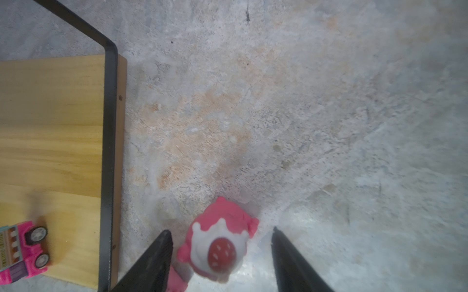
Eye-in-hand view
Euclidean distance, fingertips → the pink bear figurine at 217,242? Report lengths in cm. Format: JSON
Answer: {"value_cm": 2.0}
